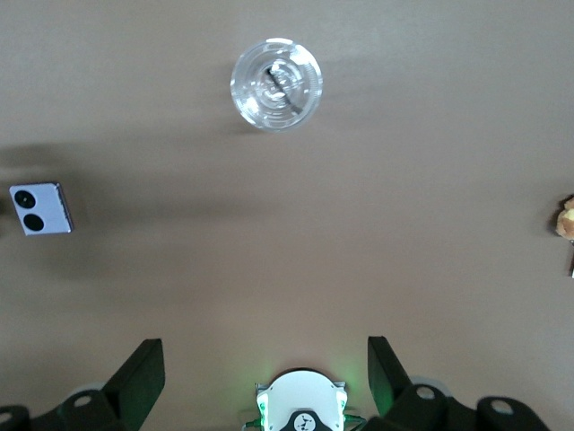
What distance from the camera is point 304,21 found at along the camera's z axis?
479 mm

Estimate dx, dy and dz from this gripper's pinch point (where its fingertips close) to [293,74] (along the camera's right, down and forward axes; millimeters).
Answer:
(16, -214, 209)

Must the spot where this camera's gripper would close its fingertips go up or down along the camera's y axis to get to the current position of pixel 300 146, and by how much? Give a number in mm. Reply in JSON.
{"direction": "up", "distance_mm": 169}

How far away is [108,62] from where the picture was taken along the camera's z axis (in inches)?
19.39

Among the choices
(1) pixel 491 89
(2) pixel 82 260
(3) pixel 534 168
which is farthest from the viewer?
(2) pixel 82 260

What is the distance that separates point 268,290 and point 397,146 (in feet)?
1.09

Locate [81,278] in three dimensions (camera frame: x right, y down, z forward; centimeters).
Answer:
(-37.3, 11.1, 61.7)

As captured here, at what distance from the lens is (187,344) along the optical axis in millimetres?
674

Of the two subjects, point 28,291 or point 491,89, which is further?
point 28,291

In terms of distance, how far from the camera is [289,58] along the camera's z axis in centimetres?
36.8

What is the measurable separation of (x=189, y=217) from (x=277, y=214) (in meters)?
0.15

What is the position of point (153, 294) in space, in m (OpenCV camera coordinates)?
(-0.248, 0.143, 0.633)

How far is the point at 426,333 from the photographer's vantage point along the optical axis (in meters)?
0.68

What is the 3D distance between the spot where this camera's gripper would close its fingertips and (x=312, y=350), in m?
0.56

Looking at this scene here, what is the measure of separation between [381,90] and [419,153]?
0.12 meters

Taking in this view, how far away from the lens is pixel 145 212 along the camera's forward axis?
1.887ft

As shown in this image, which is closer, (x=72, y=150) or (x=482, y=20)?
(x=482, y=20)

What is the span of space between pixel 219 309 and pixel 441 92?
20.63 inches

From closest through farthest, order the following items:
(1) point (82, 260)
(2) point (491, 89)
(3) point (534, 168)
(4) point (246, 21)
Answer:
1. (4) point (246, 21)
2. (2) point (491, 89)
3. (3) point (534, 168)
4. (1) point (82, 260)

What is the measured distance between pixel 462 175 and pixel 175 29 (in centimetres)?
48.9

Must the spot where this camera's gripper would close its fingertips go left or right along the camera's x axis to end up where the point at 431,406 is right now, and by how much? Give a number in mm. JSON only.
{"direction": "right", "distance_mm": 51}

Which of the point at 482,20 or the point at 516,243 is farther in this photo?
the point at 516,243

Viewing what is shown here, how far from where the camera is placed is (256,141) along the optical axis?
537mm

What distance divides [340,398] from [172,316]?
37.7 cm

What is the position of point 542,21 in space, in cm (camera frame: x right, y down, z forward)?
(35.5, -27.5, 48.4)

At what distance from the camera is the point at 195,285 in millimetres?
627

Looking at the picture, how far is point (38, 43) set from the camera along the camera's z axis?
0.48m
